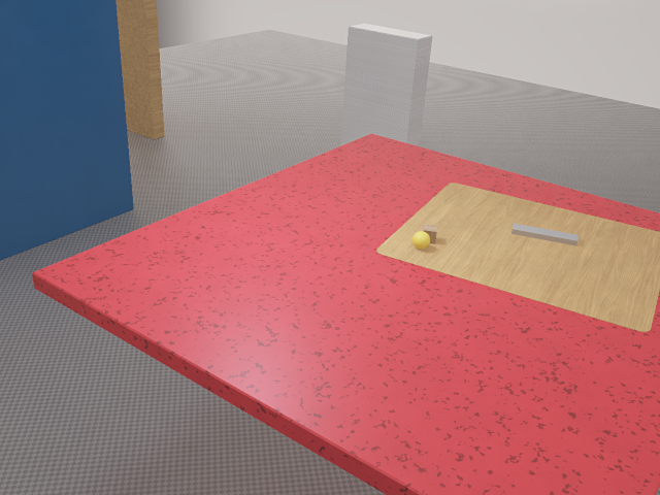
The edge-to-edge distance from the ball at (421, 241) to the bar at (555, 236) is 6.7 inches.
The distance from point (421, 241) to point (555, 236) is 9.8 inches.
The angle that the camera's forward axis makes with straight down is 62 deg.
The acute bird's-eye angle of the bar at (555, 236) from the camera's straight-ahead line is 73 deg.
